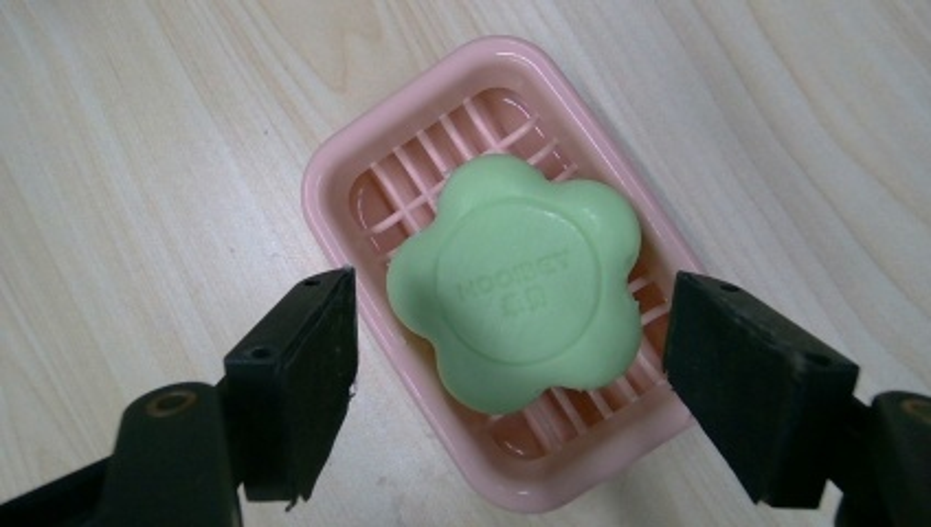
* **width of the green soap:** 0.057 meters.
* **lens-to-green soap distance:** 0.112 meters.
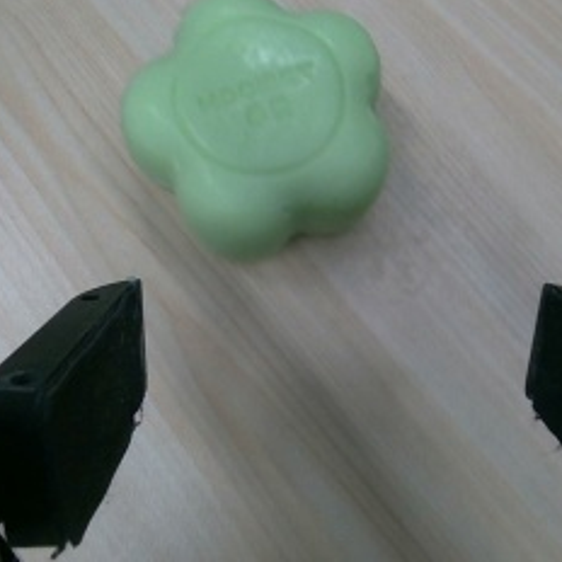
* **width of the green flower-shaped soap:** 0.058 meters.
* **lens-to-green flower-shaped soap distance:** 0.116 meters.
